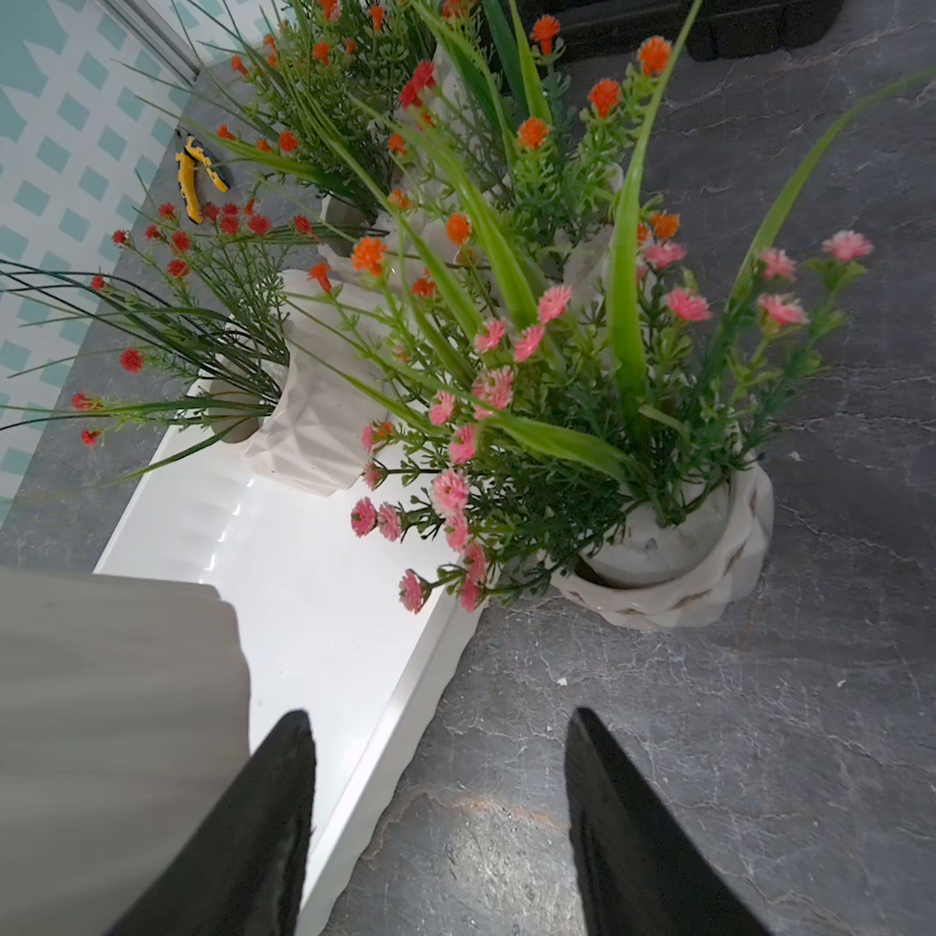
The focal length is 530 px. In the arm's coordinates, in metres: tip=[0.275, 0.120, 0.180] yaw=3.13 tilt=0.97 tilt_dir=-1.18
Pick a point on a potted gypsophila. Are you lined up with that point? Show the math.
Potted gypsophila: pixel (581, 398)
Where the gripper would land if lowered vertically: (636, 720)
Gap right in the image: about 0.023 m (measured parallel to the ground, though from here the point appears left of the landing spot)
Gap up in the image: about 0.077 m
Image right, in the arm's axes = (cos(yaw), sin(yaw)) = (cos(3.13), sin(3.13)) = (-1.000, 0.012)
Image up, in the arm's axes = (-sin(yaw), cos(yaw)) = (-0.012, -1.000)
Move = gap right * image right + gap up * image up = 0.023 * (-1.000, 0.012) + 0.077 * (-0.012, -1.000) = (-0.024, -0.077) m
Goal = tip + move = (0.275, 0.120) + (-0.024, -0.077) = (0.251, 0.043) m
Distance to move = sqrt((-0.024)^2 + (-0.077)^2) = 0.081 m
Lined up (within 0.02 m)? 0.081 >= 0.02, so no
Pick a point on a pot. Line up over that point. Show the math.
Pot: pixel (696, 563)
Where the gripper would land if lowered vertically: (636, 720)
Gap right in the image: about 0.039 m
Gap up in the image: about 0.047 m
Image right, in the arm's axes = (cos(yaw), sin(yaw)) = (cos(3.13), sin(3.13)) = (-1.000, 0.012)
Image up, in the arm's axes = (-sin(yaw), cos(yaw)) = (-0.012, -1.000)
Move = gap right * image right + gap up * image up = 0.039 * (-1.000, 0.012) + 0.047 * (-0.012, -1.000) = (-0.040, -0.047) m
Goal = tip + move = (0.275, 0.120) + (-0.040, -0.047) = (0.235, 0.073) m
Distance to move = sqrt((-0.040)^2 + (-0.047)^2) = 0.062 m
Already lined up (within 0.02 m)? 0.062 >= 0.02, so no
